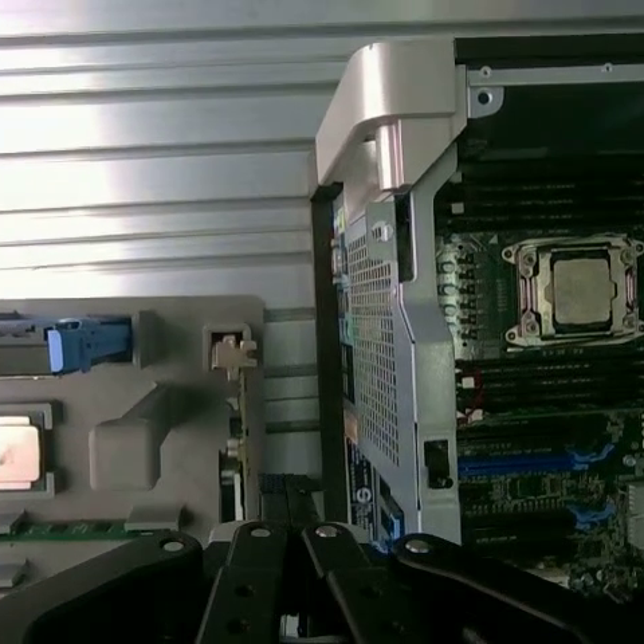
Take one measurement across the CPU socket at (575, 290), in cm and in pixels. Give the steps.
Actual span: about 8.2 cm
Endpoints: (520, 293), (636, 288)
Apparent span = sqrt((636 - 520)^2 + (293 - 288)^2) = 116 px
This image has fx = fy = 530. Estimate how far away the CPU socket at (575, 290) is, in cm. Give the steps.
Depth = focal length * actual span / apparent span = 530 * 8.2 / 116 = 37.5 cm
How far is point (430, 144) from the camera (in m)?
0.209
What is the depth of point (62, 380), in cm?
36.6
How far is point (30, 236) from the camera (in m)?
0.371
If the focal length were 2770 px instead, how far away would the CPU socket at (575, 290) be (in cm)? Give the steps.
Depth = focal length * actual span / apparent span = 2770 * 8.2 / 116 = 195.8 cm
